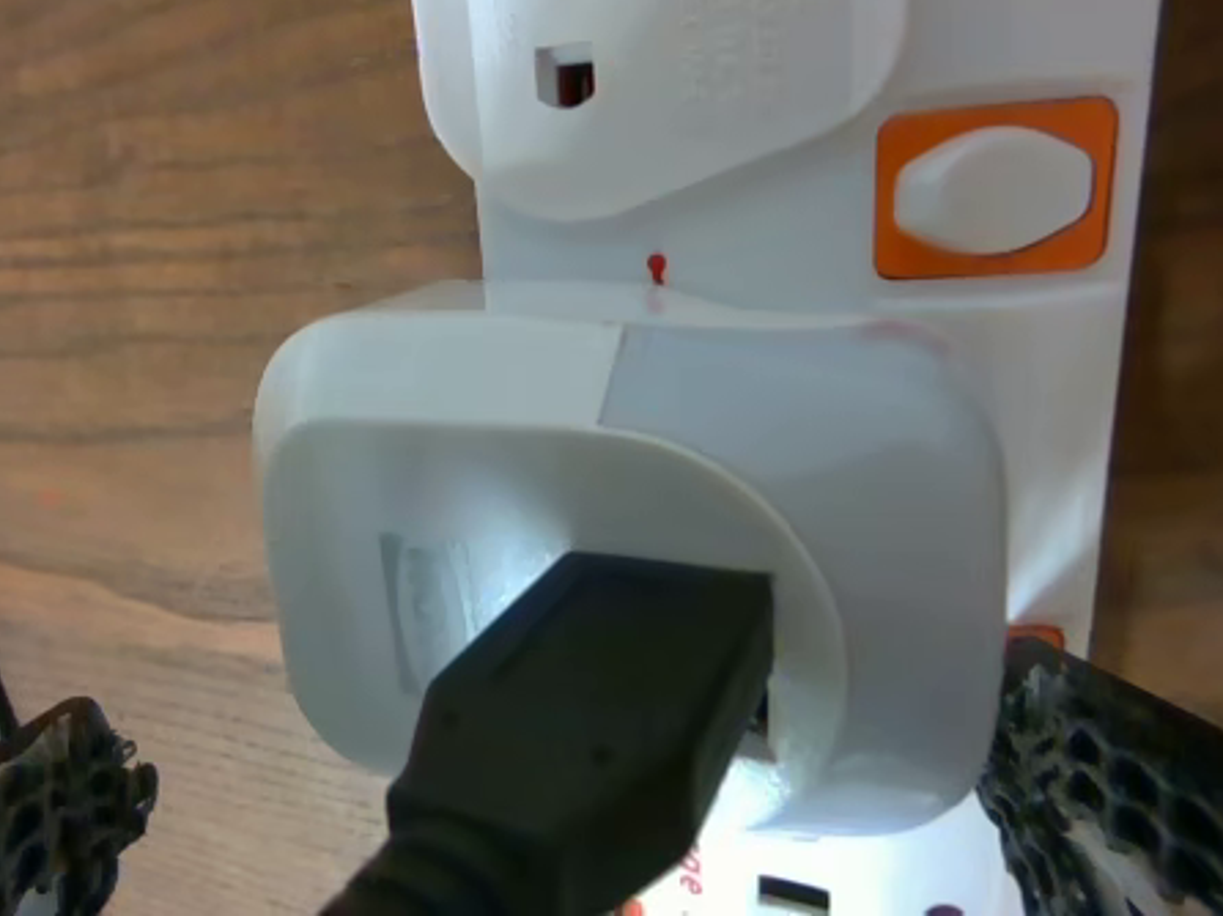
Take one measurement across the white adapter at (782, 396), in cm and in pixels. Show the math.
Physical size: about 8.1 cm
Endpoints: (288, 342), (1109, 433)
Apparent size = sqrt((1109 - 288)^2 + (433 - 342)^2) = 826 px
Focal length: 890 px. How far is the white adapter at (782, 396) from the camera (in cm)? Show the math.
Depth = focal length * physical size / apparent size = 890 * 8.1 / 826 = 8.7 cm
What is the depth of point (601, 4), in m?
0.085
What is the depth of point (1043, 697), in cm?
8.5
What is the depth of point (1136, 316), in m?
0.099
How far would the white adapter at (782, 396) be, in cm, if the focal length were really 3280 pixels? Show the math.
Depth = focal length * physical size / apparent size = 3280 * 8.1 / 826 = 32.2 cm
